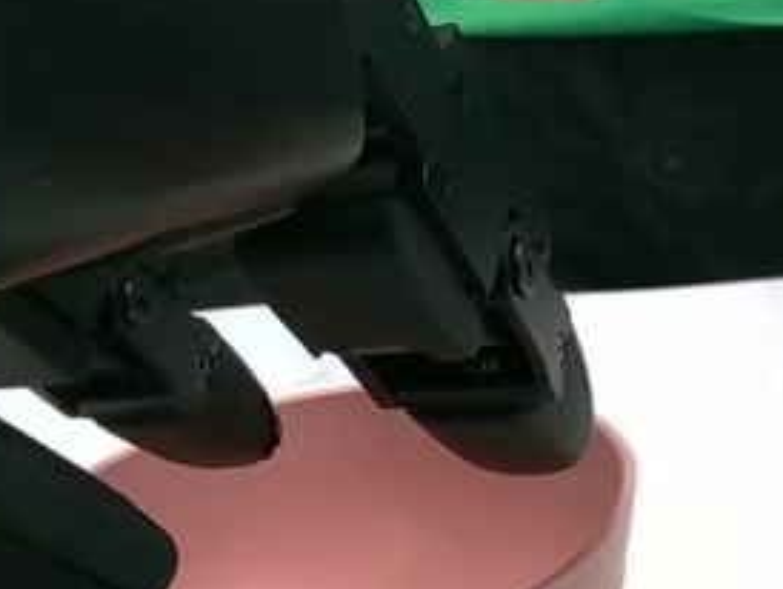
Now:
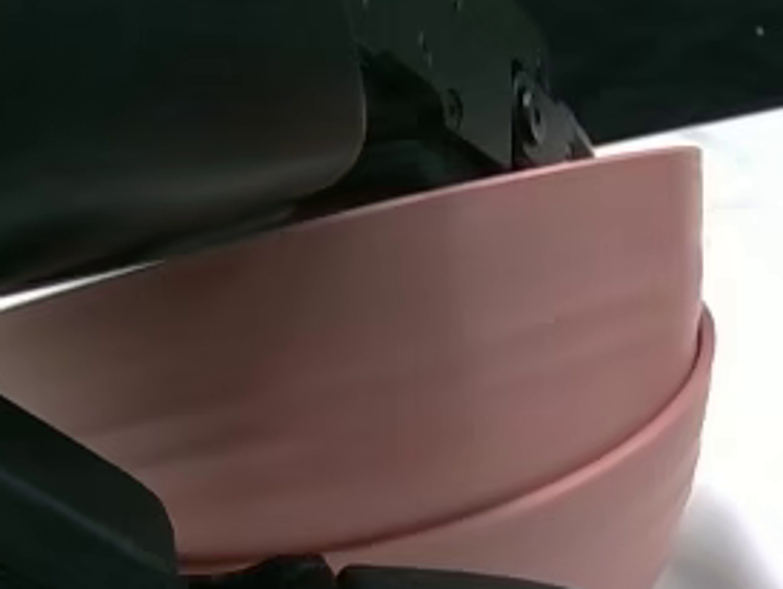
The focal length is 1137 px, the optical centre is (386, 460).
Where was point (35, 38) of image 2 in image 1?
on the gripper
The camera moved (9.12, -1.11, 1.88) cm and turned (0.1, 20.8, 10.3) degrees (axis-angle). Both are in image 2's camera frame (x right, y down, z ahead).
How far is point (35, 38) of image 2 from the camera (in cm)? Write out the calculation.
Same point in image 1: it moves with the camera, so can't triangulate
Estimated depth: about 6.5 cm
